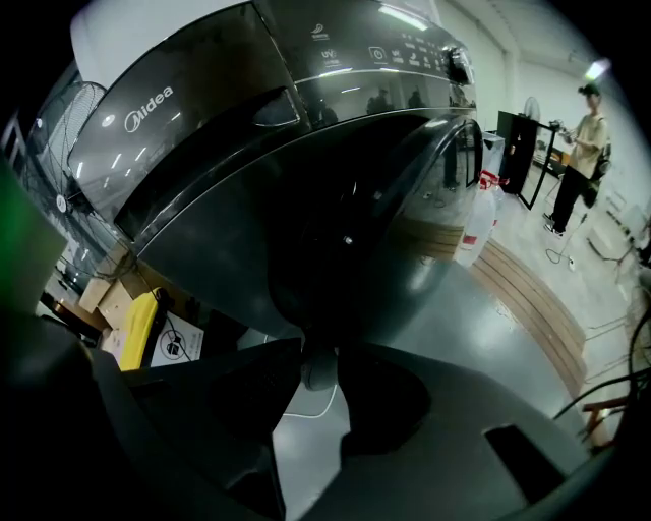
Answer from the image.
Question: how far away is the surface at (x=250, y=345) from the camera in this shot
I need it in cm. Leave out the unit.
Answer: 76.9

